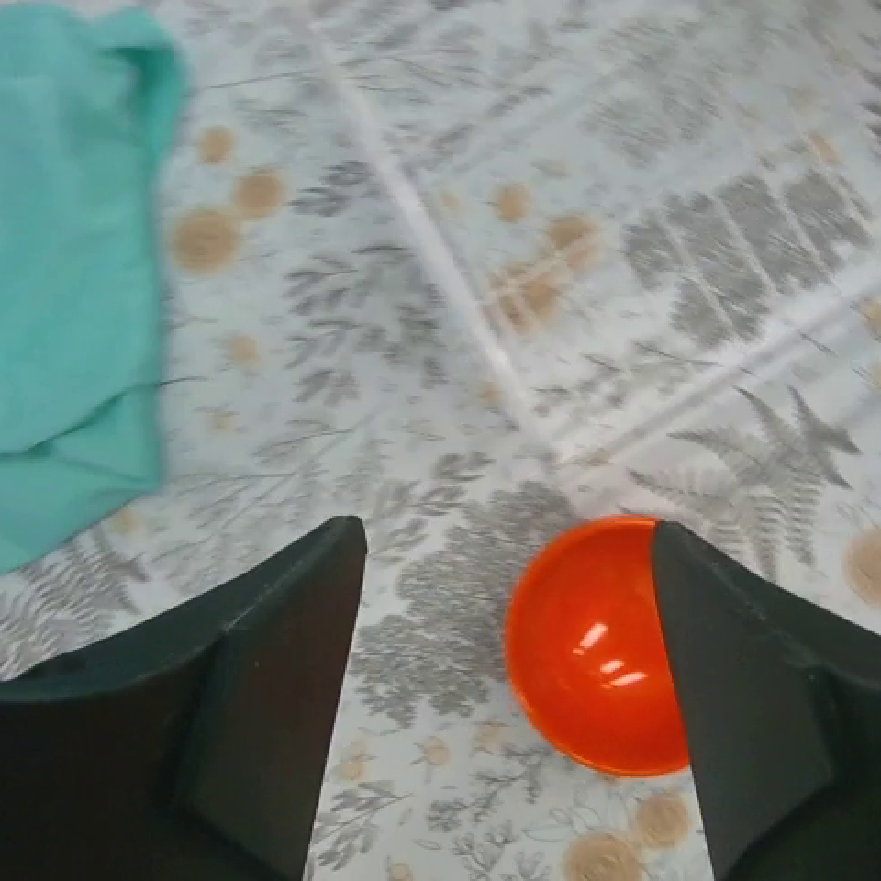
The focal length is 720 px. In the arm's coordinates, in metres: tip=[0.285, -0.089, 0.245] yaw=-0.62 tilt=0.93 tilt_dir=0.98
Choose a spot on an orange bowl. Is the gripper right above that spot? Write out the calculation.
Orange bowl: pixel (582, 641)
Spot straight below the gripper: (531, 502)
Error right in the image ≈ 0.025 m
Error up in the image ≈ -0.064 m
Image right, in the arm's axes = (cos(yaw), sin(yaw)) = (cos(-0.62), sin(-0.62)) = (0.814, -0.581)
Image up, in the arm's axes = (-sin(yaw), cos(yaw)) = (0.581, 0.814)
Move = error right * image right + error up * image up = 0.025 * (0.814, -0.581) + (-0.064) * (0.581, 0.814) = (-0.017, -0.067) m
Target = tip + move = (0.285, -0.089) + (-0.017, -0.067) = (0.268, -0.156) m
Length of the move = sqrt((-0.017)^2 + (-0.067)^2) = 0.069 m
Lined up (within 0.02 m)? 0.069 >= 0.02, so no
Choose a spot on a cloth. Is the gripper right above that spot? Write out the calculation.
Cloth: pixel (59, 105)
Spot straight below the gripper: (531, 502)
Error right in the image ≈ -0.239 m
Error up in the image ≈ 0.200 m
Image right, in the arm's axes = (cos(yaw), sin(yaw)) = (cos(-0.62), sin(-0.62)) = (0.814, -0.581)
Image up, in the arm's axes = (-sin(yaw), cos(yaw)) = (0.581, 0.814)
Move = error right * image right + error up * image up = -0.239 * (0.814, -0.581) + 0.200 * (0.581, 0.814) = (-0.078, 0.302) m
Target = tip + move = (0.285, -0.089) + (-0.078, 0.302) = (0.207, 0.213) m
Length of the move = sqrt((-0.078)^2 + 0.302^2) = 0.312 m
Lined up (within 0.02 m)? 0.312 >= 0.02, so no
